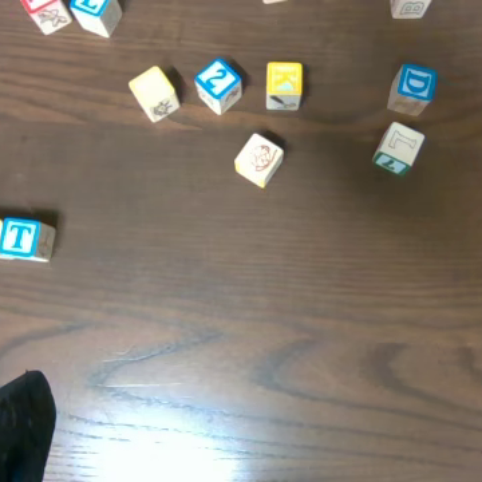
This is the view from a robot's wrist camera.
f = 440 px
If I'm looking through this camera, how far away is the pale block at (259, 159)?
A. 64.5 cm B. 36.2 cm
B.
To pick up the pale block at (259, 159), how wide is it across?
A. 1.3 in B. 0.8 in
A.
